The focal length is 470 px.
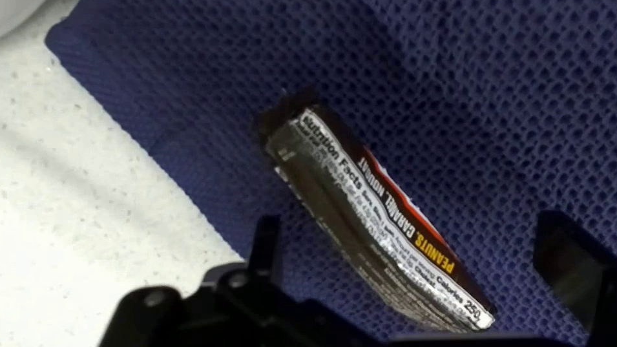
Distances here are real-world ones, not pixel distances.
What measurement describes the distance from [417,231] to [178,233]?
116 mm

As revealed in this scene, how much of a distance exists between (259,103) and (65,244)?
14.1cm

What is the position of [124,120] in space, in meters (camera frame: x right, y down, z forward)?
(-0.078, -0.023, 0.203)

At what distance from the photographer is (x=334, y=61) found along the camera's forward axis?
17.4cm

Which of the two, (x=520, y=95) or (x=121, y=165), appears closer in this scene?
(x=520, y=95)

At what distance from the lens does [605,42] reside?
15.2cm

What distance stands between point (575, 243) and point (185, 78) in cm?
14.9

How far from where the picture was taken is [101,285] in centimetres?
25.8

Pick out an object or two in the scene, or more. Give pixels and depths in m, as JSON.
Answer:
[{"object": "candy bar", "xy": [377, 229], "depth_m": 0.172}]

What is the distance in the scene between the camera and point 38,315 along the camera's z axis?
11.07 inches

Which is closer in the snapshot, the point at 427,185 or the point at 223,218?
the point at 427,185

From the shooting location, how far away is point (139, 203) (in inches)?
8.96

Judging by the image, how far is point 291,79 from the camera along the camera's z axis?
181 millimetres

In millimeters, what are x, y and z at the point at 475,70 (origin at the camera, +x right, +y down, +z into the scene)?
(59, -36, 165)

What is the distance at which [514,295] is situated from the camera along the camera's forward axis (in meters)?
0.202

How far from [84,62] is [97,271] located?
0.117m

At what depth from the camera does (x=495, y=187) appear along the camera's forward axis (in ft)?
0.600

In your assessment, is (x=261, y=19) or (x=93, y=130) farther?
(x=93, y=130)
